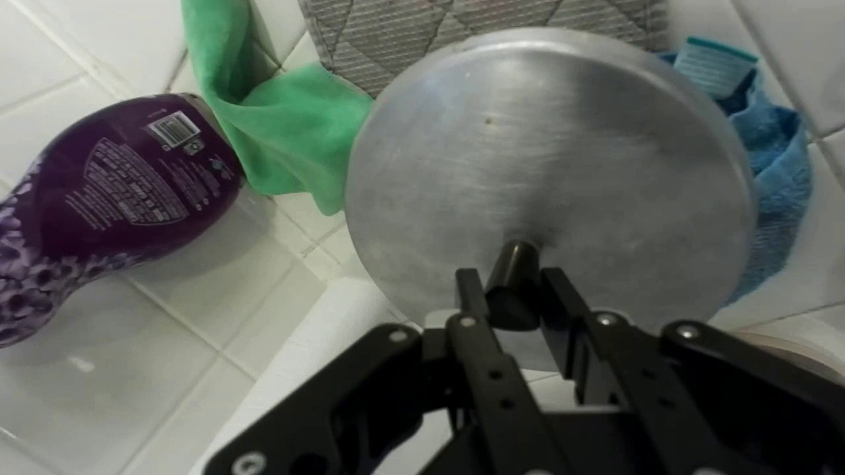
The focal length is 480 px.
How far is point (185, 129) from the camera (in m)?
0.338
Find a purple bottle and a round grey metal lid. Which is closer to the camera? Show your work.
Purple bottle: at (133, 172), depth ≈ 30.3 cm
Round grey metal lid: at (561, 152), depth ≈ 15.6 cm
Compare the depths: 15.6 < 30.3
Closer: round grey metal lid
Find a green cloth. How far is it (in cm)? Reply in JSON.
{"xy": [290, 132], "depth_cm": 28.9}
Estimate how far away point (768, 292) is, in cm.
30.0
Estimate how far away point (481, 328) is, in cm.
12.4
